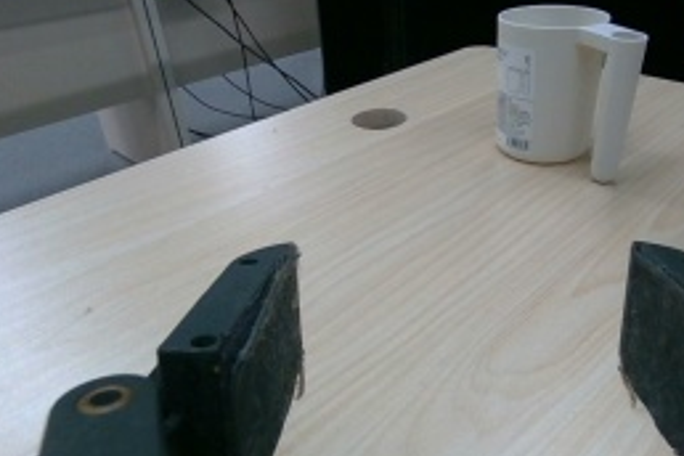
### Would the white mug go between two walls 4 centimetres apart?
No

